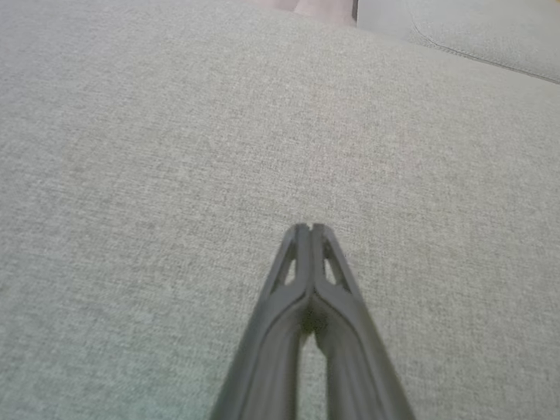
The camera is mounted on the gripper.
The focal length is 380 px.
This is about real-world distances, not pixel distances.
Please compute the straight-line distance between pixel column 90, row 207 and pixel column 184, row 370. Reply in plain English. Answer: I get 7.5 cm.
Which is closer: pixel column 270, row 119, pixel column 291, row 247? Reply in plain English. Answer: Pixel column 291, row 247, it seems.
Let me know the depth of pixel column 301, row 43. Reply in plain English. Answer: It's roughly 29.5 cm from the lens.
is pixel column 546, row 417 behind pixel column 524, row 93 depth-wise
Answer yes or no. Answer: no
